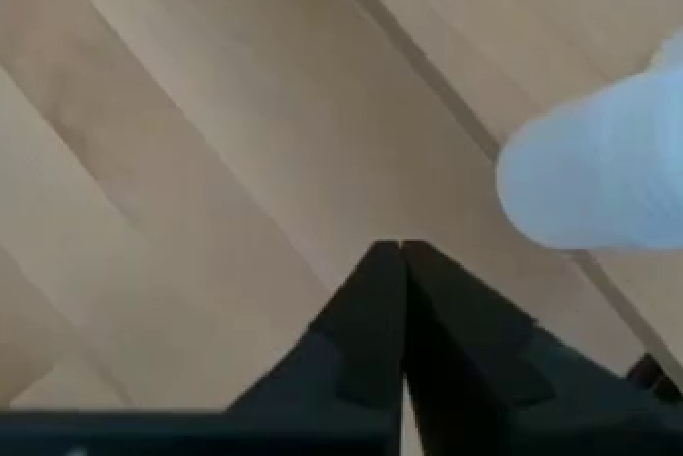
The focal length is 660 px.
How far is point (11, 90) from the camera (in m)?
0.284
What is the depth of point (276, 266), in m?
0.292
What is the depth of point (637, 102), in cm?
11.1
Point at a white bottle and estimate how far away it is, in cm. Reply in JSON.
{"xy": [679, 161], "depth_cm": 10.2}
